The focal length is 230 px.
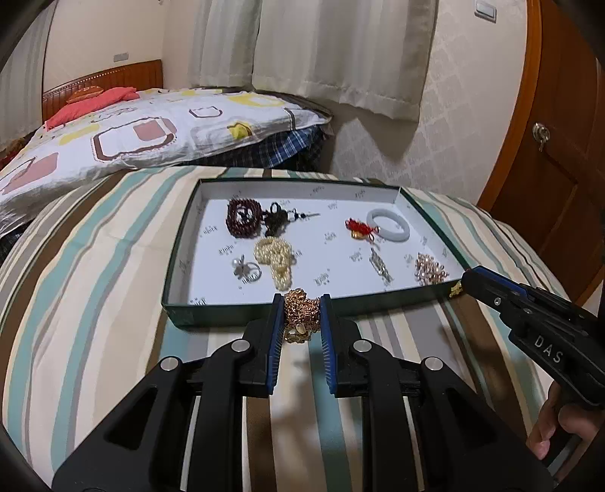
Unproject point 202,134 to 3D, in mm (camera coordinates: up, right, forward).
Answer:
(323, -297, 589)

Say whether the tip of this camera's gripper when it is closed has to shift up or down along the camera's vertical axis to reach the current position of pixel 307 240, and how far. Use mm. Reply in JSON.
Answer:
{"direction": "up", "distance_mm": 40}

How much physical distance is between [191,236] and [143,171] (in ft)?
1.012

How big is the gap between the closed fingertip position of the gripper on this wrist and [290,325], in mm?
14

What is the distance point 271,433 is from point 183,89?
206.9 centimetres

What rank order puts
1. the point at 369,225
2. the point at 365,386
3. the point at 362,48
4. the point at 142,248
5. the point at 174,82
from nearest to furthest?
the point at 365,386 → the point at 142,248 → the point at 369,225 → the point at 362,48 → the point at 174,82

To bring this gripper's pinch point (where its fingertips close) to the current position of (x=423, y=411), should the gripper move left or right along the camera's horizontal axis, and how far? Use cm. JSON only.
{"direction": "right", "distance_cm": 3.8}

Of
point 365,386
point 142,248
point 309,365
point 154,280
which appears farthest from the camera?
point 142,248

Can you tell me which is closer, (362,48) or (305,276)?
(305,276)

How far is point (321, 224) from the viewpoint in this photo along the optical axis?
1.017ft

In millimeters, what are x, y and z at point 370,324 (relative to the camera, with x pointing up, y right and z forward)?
(-75, 63, 202)

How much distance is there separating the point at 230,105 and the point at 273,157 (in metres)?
0.283

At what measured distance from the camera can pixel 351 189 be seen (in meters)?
0.358

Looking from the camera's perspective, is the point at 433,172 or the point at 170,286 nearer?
the point at 170,286

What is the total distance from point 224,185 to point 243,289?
0.556 feet

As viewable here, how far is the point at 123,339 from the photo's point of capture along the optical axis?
14.3 centimetres

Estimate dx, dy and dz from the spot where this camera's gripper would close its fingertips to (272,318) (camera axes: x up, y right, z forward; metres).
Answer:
(0.002, -0.013, -0.033)

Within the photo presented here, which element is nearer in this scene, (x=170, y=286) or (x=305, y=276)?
(x=170, y=286)

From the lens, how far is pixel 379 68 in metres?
0.625

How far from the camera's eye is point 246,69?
982 mm

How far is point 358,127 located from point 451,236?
71.7cm

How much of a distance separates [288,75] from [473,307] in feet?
3.511

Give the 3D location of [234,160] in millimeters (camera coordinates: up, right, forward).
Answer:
(274, -222, 704)

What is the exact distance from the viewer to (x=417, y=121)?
0.716 m

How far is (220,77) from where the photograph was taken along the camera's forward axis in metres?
1.025

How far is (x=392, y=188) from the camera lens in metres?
0.372

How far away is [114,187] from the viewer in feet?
1.060
